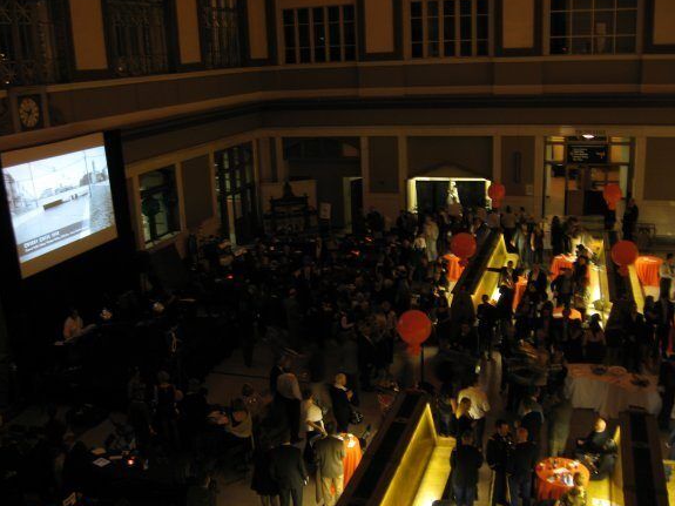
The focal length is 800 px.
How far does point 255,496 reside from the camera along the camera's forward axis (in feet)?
36.9

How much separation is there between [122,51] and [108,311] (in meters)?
6.51

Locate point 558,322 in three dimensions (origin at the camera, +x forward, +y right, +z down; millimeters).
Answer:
(14049, 3874, 1216)

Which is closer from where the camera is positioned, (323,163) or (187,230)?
(187,230)

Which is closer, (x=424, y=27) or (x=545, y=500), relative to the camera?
(x=545, y=500)

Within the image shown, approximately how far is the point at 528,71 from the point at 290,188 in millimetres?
7996

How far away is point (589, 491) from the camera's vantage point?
10457 millimetres

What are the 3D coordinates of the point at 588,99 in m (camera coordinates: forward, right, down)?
(23.21, 7.28, -4.46)

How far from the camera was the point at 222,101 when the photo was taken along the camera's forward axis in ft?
74.2

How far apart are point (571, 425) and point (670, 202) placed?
12.9 metres

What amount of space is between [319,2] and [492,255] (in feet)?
35.9

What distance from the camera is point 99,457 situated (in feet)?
35.8

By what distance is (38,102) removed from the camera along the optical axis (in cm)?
1500

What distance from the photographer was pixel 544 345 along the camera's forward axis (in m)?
13.9

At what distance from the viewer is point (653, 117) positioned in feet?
75.3

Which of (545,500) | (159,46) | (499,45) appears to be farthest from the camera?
(499,45)

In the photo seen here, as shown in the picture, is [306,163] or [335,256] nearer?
[335,256]

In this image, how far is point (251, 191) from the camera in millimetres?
25968

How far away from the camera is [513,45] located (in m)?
23.5

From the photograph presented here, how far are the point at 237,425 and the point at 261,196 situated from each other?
15.4 metres

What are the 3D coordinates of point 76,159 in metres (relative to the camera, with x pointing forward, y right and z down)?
(16.03, -5.24, -1.89)

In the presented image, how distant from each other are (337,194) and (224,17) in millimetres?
6822

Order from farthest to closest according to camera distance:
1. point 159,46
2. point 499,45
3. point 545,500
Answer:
point 499,45 → point 159,46 → point 545,500
